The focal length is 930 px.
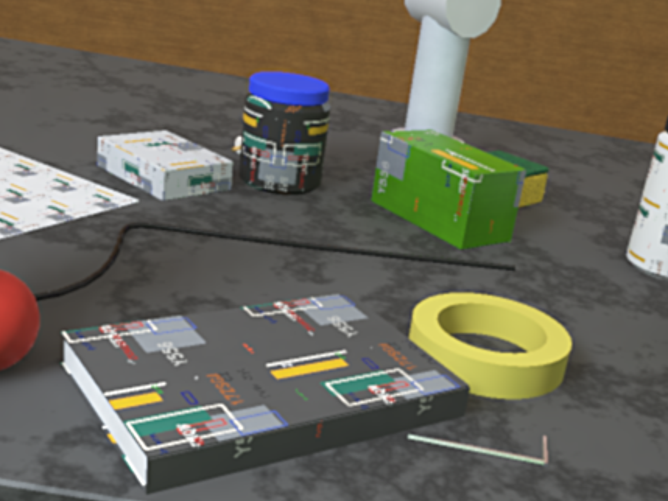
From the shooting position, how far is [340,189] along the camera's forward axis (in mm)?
948

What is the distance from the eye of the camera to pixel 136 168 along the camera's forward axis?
0.87 m

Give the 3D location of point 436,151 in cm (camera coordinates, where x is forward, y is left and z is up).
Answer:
(85.5, -9.4, 9.1)

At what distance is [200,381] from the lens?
517mm

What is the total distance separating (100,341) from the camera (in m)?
0.55

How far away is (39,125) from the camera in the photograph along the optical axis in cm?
101.7

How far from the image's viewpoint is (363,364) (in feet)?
1.83

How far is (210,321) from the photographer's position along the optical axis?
1.928 feet

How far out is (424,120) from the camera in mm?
1014

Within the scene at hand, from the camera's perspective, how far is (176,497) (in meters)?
0.45

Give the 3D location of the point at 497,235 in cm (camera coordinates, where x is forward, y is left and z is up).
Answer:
(84.9, -15.0, 1.4)

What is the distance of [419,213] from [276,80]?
187mm

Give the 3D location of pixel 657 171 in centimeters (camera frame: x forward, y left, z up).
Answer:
(80.6, -28.4, 6.9)

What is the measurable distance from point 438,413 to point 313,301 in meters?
0.13
